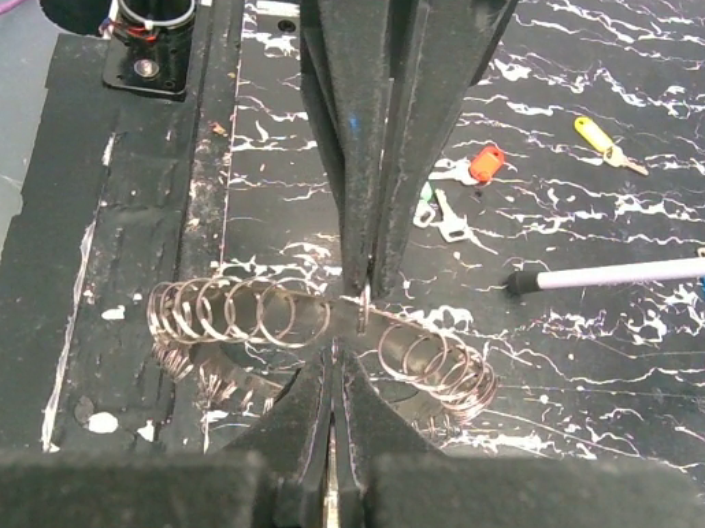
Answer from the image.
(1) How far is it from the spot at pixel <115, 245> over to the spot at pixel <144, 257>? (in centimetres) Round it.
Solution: about 2 centimeters
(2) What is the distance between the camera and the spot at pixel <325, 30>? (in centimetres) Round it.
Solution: about 12 centimeters
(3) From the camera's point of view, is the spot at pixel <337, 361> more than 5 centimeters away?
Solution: yes
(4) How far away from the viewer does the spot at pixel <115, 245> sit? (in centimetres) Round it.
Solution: about 40 centimeters
